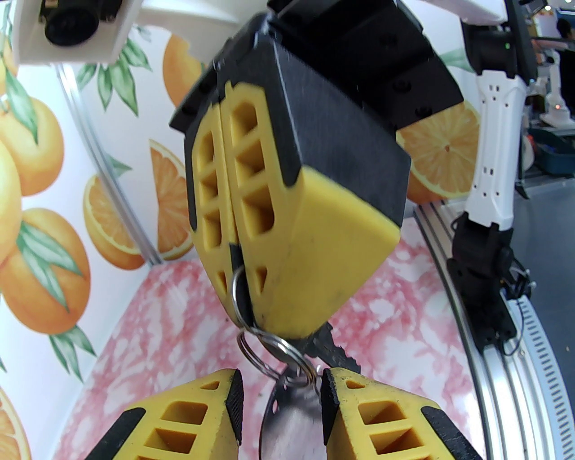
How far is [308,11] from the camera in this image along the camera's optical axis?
0.073m

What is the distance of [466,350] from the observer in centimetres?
33.7

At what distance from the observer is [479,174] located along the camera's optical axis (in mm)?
314

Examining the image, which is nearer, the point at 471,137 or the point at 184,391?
the point at 184,391

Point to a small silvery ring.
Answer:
(233, 290)

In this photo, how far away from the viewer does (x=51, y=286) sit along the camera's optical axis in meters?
0.491

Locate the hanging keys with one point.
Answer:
[287, 420]

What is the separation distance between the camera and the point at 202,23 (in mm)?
85

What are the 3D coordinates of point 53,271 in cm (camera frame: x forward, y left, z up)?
(50.4, 48.9, -8.6)

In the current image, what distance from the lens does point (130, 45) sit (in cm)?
52.3

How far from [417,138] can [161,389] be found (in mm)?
699

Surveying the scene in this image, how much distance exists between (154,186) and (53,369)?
0.518 m

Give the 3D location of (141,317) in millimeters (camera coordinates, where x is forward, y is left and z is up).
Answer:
(626, 322, -199)

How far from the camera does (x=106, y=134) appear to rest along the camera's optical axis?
653 millimetres

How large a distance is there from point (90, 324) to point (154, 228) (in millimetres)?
331

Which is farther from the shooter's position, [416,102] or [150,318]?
[150,318]

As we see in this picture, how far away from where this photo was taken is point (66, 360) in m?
0.473

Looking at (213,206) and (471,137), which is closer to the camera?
(213,206)

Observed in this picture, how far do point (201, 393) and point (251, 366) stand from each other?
40.1cm
